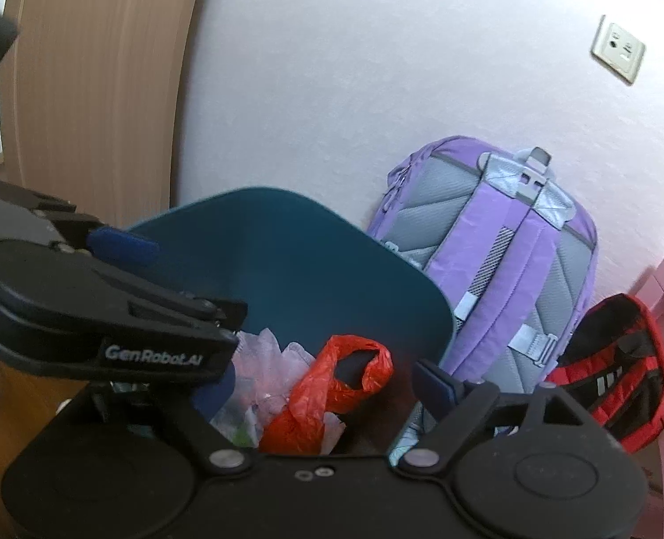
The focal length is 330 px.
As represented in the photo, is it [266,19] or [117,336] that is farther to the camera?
[266,19]

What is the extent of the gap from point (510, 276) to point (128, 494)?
40.9 centimetres

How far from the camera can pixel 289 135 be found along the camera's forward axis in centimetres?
56.3

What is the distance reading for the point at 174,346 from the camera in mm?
85

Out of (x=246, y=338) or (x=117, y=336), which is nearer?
(x=117, y=336)

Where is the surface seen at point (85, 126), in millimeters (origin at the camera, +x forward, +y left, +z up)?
(554, 570, 344)

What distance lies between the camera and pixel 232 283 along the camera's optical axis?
33.6 cm

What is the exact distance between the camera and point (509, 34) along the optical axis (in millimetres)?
328

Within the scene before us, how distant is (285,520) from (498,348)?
1.241ft

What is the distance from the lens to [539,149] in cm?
34.8

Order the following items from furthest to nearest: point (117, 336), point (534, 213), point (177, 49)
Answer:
point (177, 49)
point (534, 213)
point (117, 336)

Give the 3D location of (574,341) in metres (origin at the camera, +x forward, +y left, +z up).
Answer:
(0.423, -0.397, -0.111)

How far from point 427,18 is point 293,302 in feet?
1.469

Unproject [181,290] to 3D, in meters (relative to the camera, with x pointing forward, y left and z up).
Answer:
(0.278, 0.137, -0.018)

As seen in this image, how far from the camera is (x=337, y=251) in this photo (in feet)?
1.001

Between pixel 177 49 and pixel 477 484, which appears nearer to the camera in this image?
pixel 477 484

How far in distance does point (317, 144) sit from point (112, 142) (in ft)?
1.525

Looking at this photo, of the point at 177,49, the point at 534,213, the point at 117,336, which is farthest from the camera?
the point at 177,49

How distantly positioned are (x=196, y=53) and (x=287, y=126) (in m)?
0.275

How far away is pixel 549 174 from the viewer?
348mm

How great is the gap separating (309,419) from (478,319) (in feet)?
0.764

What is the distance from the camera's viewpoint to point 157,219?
219 mm

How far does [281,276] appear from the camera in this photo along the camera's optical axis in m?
0.343
